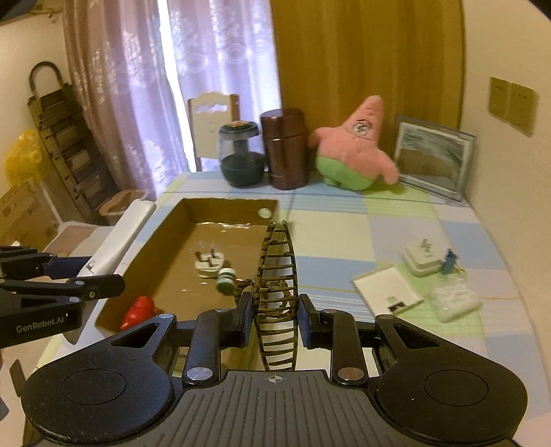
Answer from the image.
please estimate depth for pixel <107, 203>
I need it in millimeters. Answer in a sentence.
Along the camera's viewing axis, pixel <107, 203> is 1807 mm out.
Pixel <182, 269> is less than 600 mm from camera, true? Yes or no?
Yes
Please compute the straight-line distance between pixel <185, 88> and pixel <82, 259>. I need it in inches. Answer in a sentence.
The segment joining pixel <185, 88> and pixel <82, 259> has a length of 61.1 in.
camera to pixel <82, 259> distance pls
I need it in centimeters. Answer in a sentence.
In camera coordinates, pixel <82, 259> has a depth of 17.9 cm.
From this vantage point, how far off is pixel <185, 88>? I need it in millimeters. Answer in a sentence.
Measured from the camera, pixel <185, 88> is 1346 mm away.
